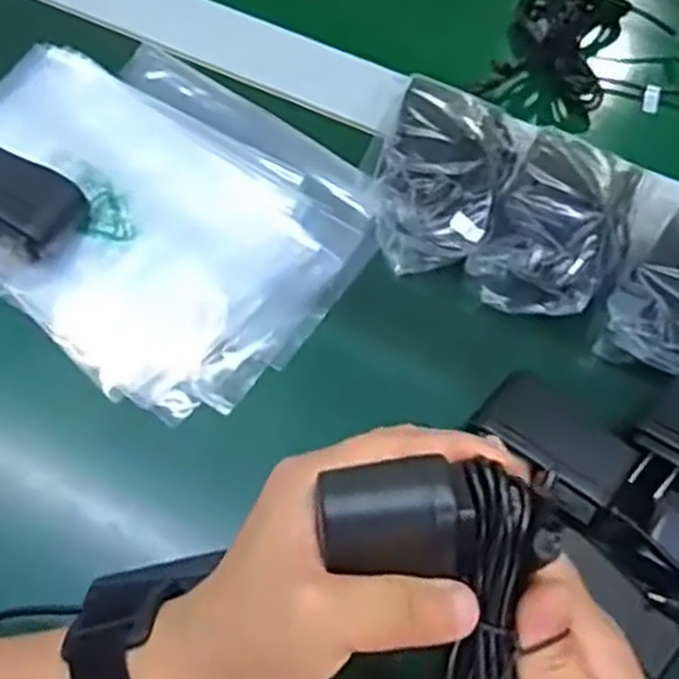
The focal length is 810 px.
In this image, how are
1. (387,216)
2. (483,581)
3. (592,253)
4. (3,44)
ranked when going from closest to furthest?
(483,581) → (592,253) → (387,216) → (3,44)

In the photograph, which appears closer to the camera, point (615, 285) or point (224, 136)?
point (615, 285)

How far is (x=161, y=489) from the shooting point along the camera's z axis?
399mm

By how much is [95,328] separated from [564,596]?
0.271 m

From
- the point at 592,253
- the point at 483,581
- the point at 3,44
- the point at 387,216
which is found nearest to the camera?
the point at 483,581

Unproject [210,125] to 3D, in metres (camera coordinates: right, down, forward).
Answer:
(-0.081, -0.133, 0.493)

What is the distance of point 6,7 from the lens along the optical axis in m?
0.582

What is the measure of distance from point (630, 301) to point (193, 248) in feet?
0.769

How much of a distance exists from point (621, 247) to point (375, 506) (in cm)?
26.6

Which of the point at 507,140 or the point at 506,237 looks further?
the point at 507,140

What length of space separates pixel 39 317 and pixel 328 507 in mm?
245

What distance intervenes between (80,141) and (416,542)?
33.6 cm

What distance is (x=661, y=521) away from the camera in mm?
389

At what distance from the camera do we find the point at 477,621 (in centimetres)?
25.3

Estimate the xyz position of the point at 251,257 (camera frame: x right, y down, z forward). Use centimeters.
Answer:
(-5.0, -4.7, 45.1)

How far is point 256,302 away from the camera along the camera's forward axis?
17.34 inches

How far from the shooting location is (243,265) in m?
0.449

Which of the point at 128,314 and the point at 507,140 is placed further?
the point at 507,140

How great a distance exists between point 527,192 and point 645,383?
11.6 cm

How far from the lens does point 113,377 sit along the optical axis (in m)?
0.410

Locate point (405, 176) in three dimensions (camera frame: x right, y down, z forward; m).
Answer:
(0.035, -0.090, 0.441)

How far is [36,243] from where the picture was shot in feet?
1.382

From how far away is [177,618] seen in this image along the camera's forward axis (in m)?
0.270
